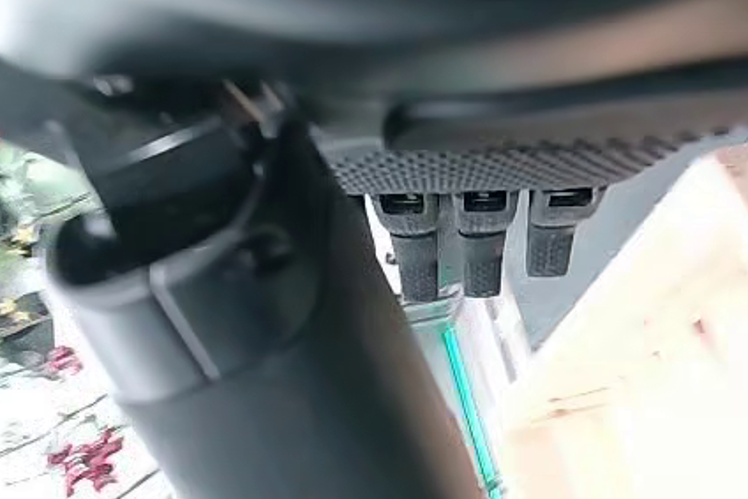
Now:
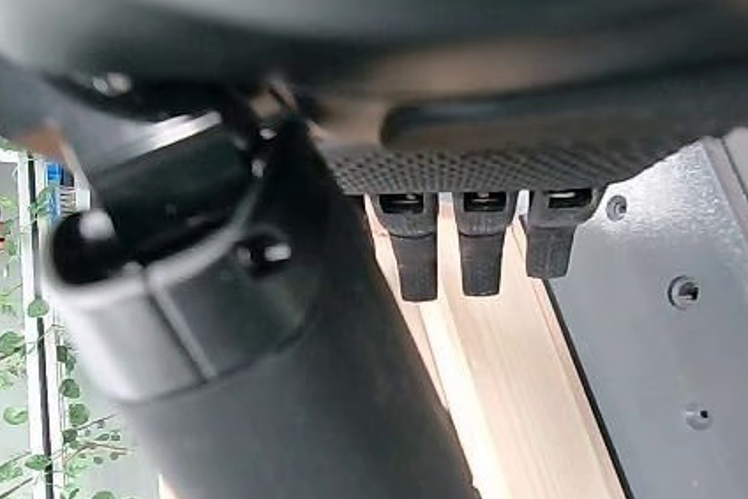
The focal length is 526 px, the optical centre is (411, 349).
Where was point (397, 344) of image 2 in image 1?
on the gripper
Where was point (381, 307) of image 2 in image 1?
on the gripper
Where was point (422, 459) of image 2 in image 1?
on the gripper
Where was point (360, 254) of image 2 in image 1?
on the gripper
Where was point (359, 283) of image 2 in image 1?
on the gripper
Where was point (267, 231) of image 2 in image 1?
on the gripper
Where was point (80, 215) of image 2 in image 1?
on the gripper
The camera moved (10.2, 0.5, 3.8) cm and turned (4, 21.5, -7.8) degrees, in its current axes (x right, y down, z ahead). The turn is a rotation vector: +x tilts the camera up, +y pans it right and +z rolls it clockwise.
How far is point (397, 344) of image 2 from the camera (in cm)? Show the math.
Same point in image 1: it moves with the camera, so can't triangulate
Depth ≈ 7.2 cm
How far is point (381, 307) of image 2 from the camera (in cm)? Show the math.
Same point in image 1: it moves with the camera, so can't triangulate
Depth ≈ 7.0 cm
